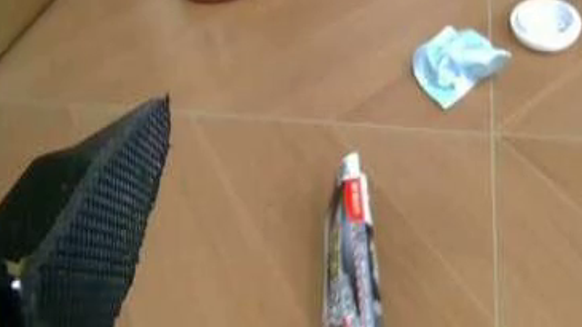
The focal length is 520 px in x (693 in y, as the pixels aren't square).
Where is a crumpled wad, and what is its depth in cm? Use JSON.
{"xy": [456, 63], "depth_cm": 68.7}
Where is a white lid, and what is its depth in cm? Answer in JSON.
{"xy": [542, 21], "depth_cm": 72.6}
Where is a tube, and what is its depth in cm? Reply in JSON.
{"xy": [354, 300], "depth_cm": 46.5}
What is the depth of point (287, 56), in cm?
77.0
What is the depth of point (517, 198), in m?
0.563
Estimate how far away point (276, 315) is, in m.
0.511
